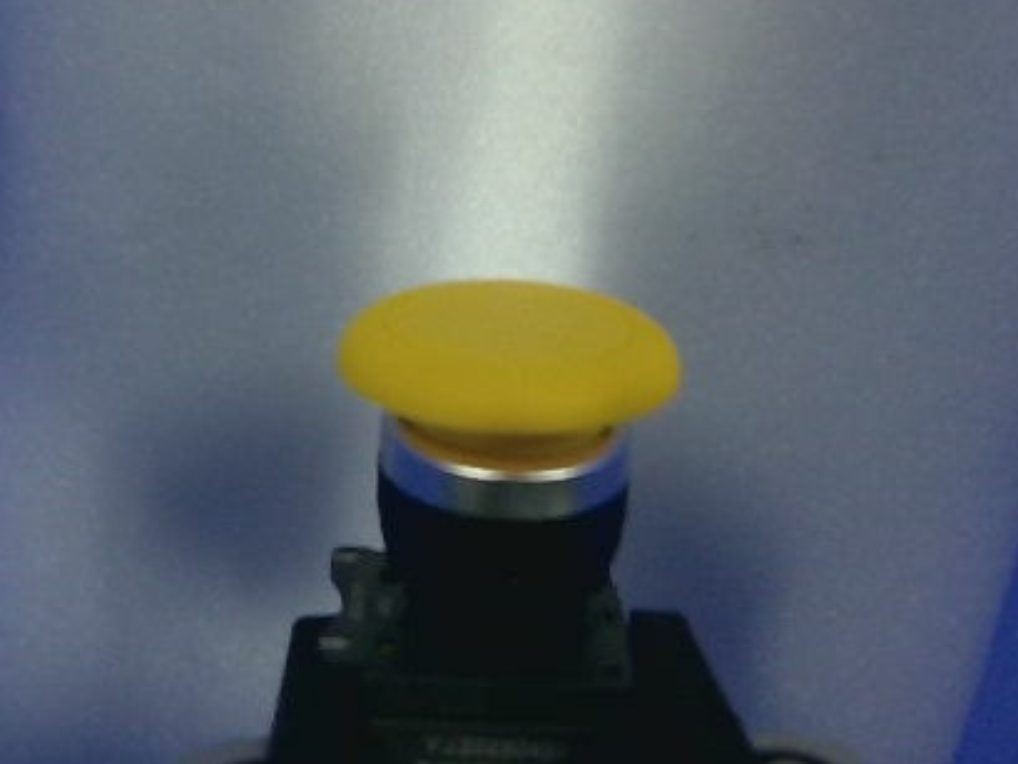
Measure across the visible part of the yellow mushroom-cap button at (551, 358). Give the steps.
Physical span ≈ 4.5 cm
Edges: (339, 358), (678, 358)
Apparent span = 678 − 339 = 339 px
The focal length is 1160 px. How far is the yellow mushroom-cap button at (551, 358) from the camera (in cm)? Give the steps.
Distance from the camera = focal length × physical span / apparent span = 1160 × 4.5 / 339 = 15.4 cm
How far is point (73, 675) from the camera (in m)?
0.20
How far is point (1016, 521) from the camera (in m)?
0.19
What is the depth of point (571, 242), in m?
0.18
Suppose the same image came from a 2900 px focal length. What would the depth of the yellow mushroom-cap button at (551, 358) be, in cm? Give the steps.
Distance from the camera = focal length × physical span / apparent span = 2900 × 4.5 / 339 = 38.5 cm
